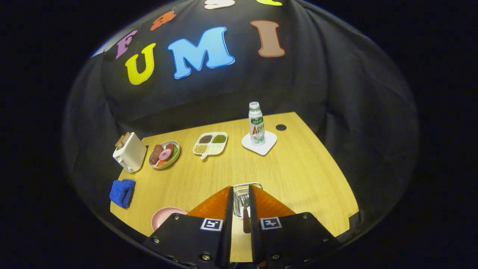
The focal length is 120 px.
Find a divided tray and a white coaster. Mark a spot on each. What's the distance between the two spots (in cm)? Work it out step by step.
Divided tray: at (210, 144), depth ≈ 57.0 cm
White coaster: at (269, 146), depth ≈ 50.6 cm
Gap across the image ≈ 26.8 cm
Depth gap = 57.0 - 50.6 = 6.4 cm
Distance = √(gap across the image² + depth gap²) = √(26.8² + 6.4²) = 27.6 cm
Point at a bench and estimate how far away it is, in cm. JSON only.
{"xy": [298, 175], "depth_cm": 37.2}
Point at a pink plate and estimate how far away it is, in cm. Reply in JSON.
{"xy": [161, 216], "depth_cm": 25.9}
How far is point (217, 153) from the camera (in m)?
0.511
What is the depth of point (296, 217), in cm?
6.3
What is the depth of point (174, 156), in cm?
50.8
